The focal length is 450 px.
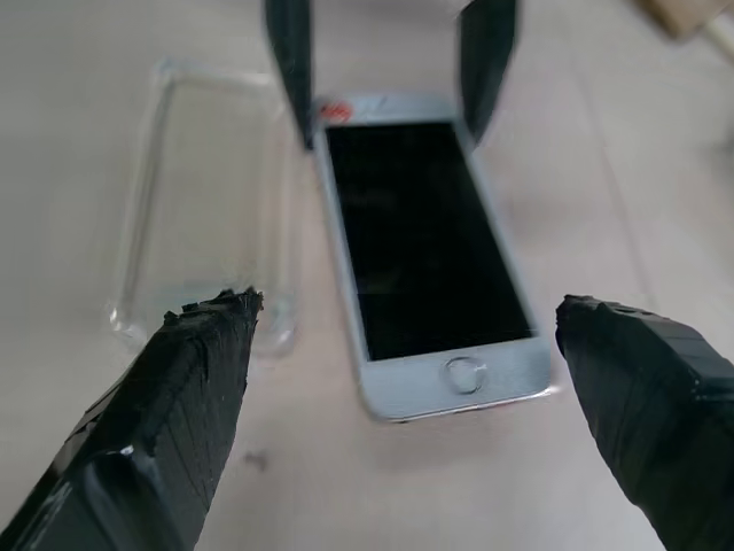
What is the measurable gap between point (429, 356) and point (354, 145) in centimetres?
8.9

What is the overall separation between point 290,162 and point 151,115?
0.197 ft

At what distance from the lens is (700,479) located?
2.38 inches

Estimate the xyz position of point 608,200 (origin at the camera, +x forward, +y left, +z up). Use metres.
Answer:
(0.237, -0.131, 0.039)

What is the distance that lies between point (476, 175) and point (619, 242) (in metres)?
0.100

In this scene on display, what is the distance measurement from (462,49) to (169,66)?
0.126 m

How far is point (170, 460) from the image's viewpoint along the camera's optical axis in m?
0.059

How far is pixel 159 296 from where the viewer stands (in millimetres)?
160

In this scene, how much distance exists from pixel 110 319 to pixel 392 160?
117 millimetres

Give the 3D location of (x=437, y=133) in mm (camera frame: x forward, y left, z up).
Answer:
(187, -32, 59)

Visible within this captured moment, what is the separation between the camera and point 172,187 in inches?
7.00

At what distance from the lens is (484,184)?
6.96 inches

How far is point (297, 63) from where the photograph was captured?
16.3cm

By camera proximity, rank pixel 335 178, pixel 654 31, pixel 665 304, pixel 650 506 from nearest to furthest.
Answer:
pixel 650 506 < pixel 335 178 < pixel 665 304 < pixel 654 31

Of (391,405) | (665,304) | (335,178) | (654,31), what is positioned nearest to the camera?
(391,405)

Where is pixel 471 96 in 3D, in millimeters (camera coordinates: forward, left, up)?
(182, -45, 72)

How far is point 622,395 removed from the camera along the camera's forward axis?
76 mm

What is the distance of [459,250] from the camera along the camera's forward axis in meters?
0.161

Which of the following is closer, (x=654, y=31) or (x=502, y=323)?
(x=502, y=323)

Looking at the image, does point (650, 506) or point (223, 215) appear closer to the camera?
point (650, 506)

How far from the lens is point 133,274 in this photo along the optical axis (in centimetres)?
15.9

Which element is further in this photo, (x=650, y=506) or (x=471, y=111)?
(x=471, y=111)

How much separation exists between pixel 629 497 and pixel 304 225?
14.6 centimetres
